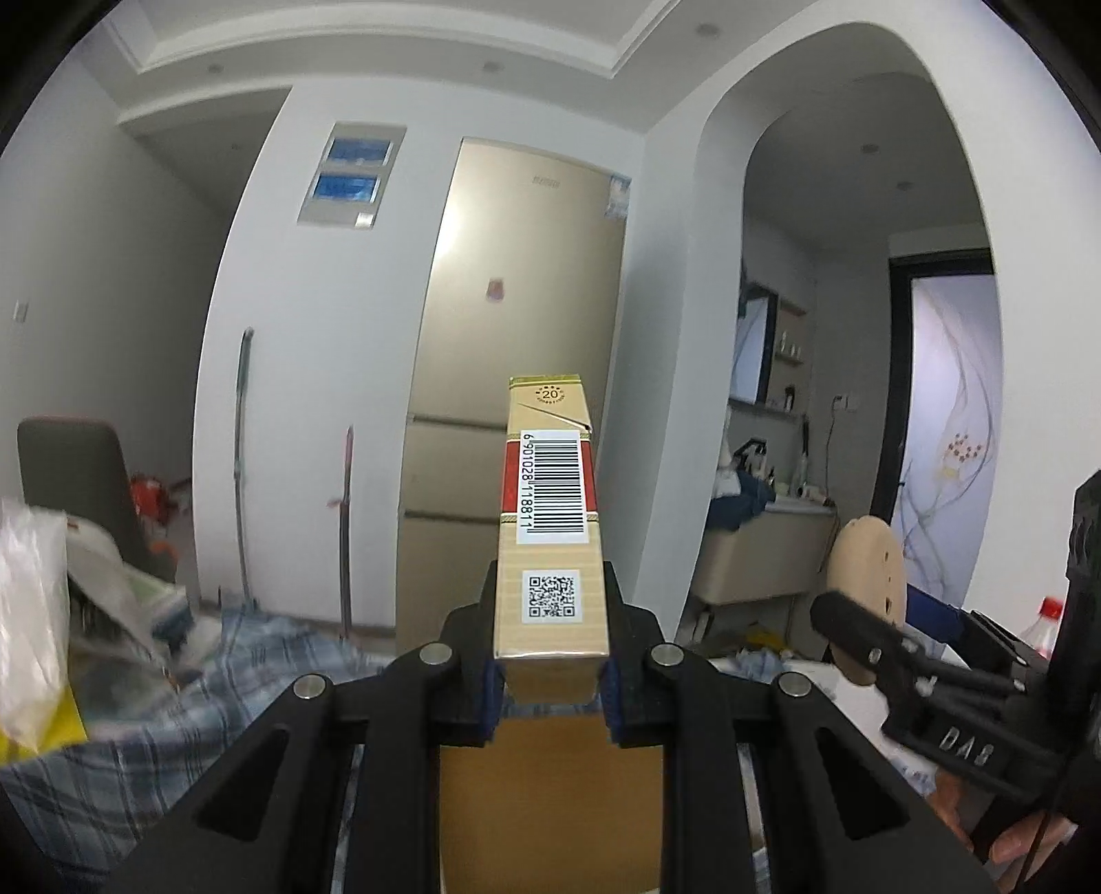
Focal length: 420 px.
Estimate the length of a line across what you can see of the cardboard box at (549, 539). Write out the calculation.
True size ≈ 2.2 cm
Endpoints: (499, 539), (599, 539)
Size in the image = 599 − 499 = 100 px
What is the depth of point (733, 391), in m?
1.98
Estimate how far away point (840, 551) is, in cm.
14.1
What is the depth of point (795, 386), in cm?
198.7
